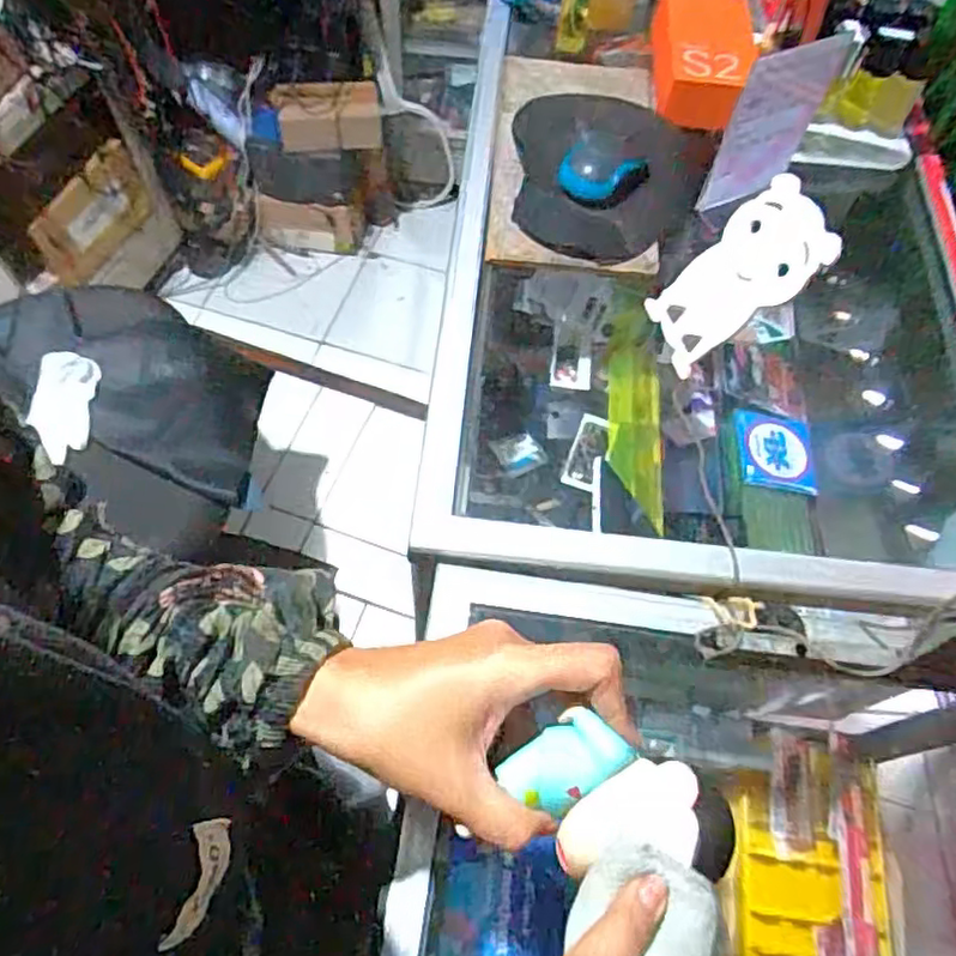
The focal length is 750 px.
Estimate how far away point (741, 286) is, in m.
0.587
